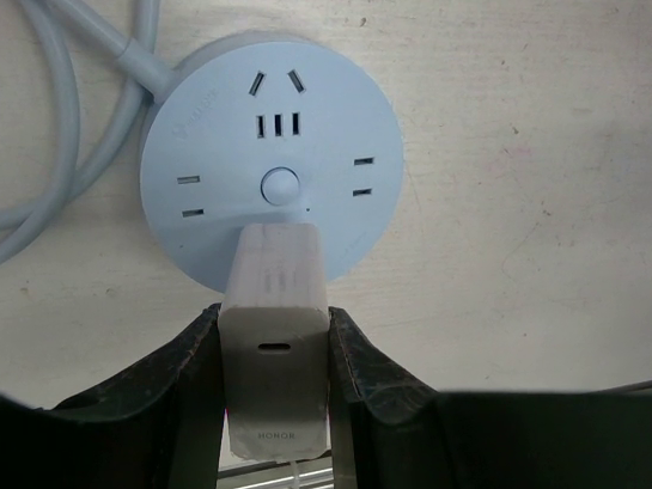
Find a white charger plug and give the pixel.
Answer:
(272,291)

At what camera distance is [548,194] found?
259 millimetres

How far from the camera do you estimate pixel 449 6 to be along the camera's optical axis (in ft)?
0.64

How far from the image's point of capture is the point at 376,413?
0.215 feet

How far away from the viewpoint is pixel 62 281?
195mm

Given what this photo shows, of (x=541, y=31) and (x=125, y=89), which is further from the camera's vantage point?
(x=541, y=31)

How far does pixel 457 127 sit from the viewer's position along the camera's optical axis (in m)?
0.22

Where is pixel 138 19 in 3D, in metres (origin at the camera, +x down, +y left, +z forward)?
(-0.076, 0.064, 0.157)

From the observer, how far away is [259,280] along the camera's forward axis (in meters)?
0.13

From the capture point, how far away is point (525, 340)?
0.31 meters

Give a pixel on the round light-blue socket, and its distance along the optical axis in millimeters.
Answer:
(272, 153), 170 millimeters

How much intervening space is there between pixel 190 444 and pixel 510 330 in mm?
255

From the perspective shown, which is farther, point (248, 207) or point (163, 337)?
point (163, 337)

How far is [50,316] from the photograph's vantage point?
20.0 centimetres

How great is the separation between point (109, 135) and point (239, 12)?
66 mm

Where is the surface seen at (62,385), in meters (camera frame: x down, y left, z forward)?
(0.069, 0.128, 0.217)

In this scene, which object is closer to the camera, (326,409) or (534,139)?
(326,409)

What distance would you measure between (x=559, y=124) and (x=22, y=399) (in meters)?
0.29

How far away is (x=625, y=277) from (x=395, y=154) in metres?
0.22
